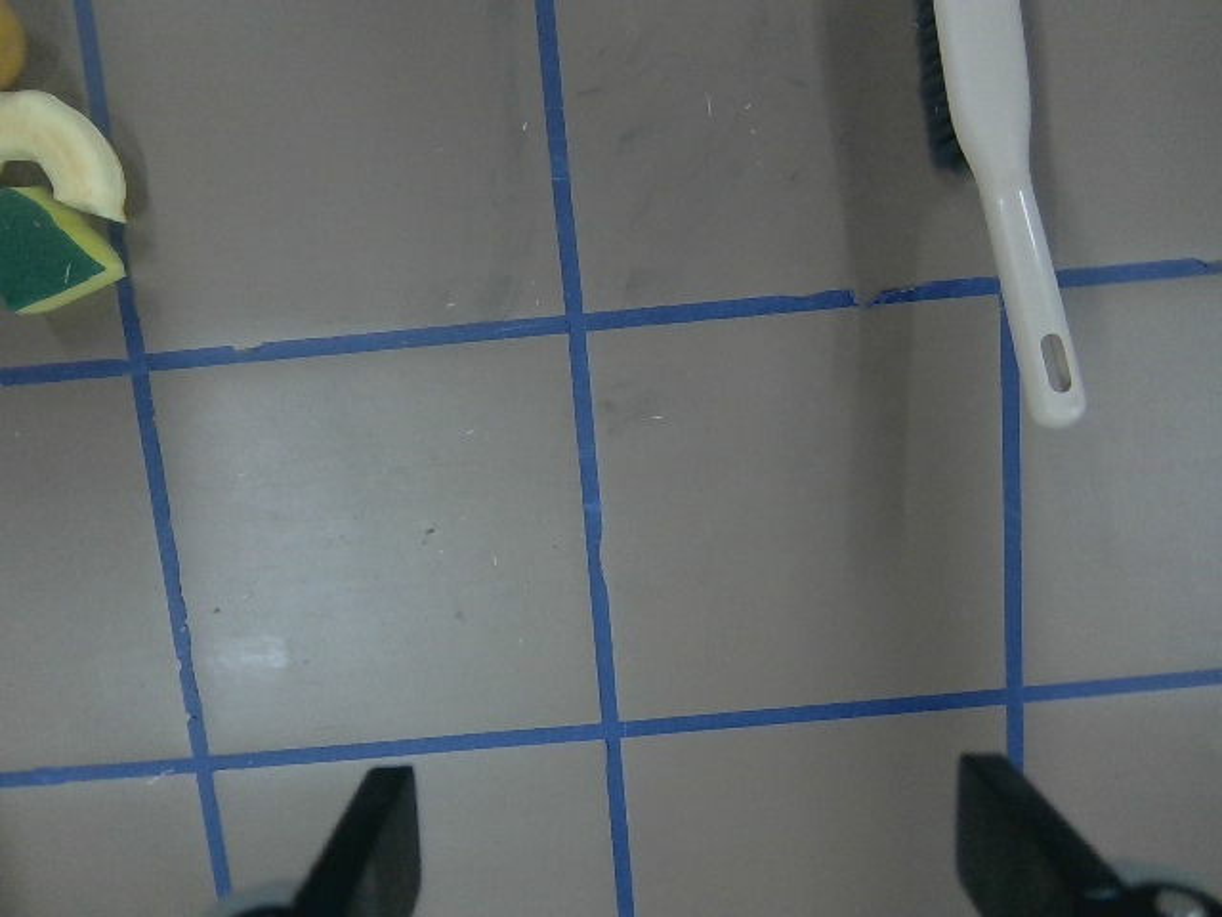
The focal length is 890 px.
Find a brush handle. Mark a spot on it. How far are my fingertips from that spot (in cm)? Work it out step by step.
Where the fingertips would meet: pixel (681, 781), depth ≈ 16.0 cm
Brush handle: pixel (1045, 354), depth ≈ 41.3 cm
Ahead = object depth − fingertip depth = 41.3 − 16.0 = 25.3 cm
Right of the fingertips ≈ 18.9 cm
Down from the fingertips ≈ -10.8 cm
Straight-line distance = √(ahead² + right² + down²) = √(25.3² + 18.9² + (-10.8)²) = 33.4 cm
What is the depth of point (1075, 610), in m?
0.51
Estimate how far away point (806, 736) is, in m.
0.53
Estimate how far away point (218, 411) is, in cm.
49.5
